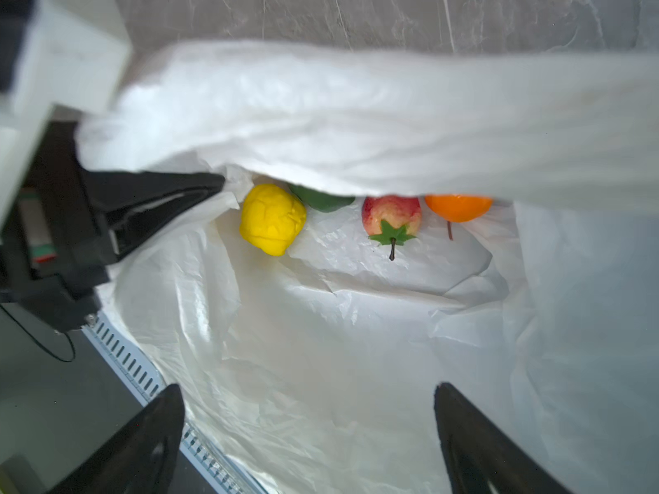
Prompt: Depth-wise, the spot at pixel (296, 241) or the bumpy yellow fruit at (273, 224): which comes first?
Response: The bumpy yellow fruit at (273, 224).

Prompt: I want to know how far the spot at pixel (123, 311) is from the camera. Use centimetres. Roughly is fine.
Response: 17 cm.

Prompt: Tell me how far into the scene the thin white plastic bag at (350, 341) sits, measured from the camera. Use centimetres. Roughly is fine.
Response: 31 cm.

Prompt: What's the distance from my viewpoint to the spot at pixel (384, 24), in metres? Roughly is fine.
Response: 0.33 m.

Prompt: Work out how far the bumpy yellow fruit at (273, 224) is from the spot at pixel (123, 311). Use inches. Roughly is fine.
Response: 6 in.

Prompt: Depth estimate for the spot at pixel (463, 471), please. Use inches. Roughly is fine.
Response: 3 in.

